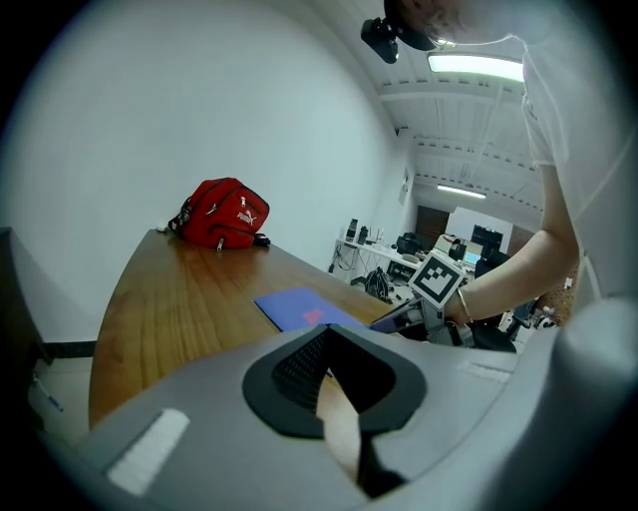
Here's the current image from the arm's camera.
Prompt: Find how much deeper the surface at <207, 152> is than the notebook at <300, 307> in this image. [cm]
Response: Roughly 22.9 cm.

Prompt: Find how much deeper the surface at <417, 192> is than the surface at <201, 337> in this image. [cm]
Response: Roughly 393.0 cm.

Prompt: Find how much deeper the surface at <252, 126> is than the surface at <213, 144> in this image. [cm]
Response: Roughly 9.2 cm.

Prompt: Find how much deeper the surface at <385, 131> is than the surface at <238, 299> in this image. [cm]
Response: Roughly 140.8 cm.

